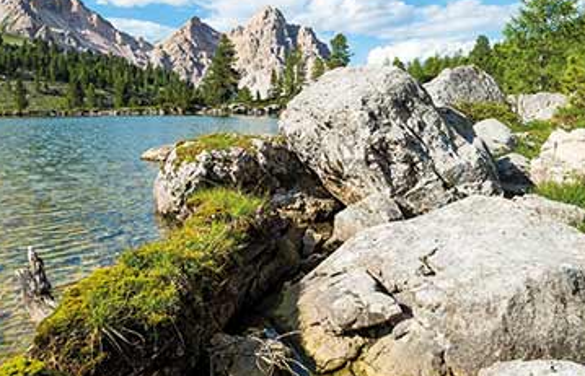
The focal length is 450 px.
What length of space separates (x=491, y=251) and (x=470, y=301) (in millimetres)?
1165

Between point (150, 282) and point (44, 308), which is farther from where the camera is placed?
point (44, 308)

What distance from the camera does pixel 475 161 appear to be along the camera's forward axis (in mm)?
14220

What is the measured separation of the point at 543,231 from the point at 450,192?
213 inches

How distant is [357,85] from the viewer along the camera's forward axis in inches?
572

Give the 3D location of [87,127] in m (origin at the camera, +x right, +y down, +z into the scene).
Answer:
(-33.56, -9.86, 69.28)

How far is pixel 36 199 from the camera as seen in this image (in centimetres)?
1872

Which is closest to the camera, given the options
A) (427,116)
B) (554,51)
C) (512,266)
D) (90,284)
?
(90,284)

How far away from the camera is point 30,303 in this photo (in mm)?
7776

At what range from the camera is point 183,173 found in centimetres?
1502

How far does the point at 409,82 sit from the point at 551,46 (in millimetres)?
34123

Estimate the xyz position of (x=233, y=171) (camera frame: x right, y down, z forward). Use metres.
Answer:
(-2.03, -0.59, 14.98)

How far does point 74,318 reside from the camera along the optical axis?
5365mm

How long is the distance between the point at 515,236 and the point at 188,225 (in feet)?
20.0

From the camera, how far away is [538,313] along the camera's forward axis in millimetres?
7023

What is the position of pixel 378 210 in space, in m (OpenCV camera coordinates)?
(2.30, 0.57, 12.62)

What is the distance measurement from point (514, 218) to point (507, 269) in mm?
1920

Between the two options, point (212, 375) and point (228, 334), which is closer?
point (212, 375)

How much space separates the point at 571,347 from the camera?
6909 mm

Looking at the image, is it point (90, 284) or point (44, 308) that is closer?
point (90, 284)

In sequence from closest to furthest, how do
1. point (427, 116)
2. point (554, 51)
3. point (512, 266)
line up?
point (512, 266)
point (427, 116)
point (554, 51)

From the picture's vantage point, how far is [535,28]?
40.8 meters

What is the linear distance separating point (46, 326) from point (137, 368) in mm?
1205
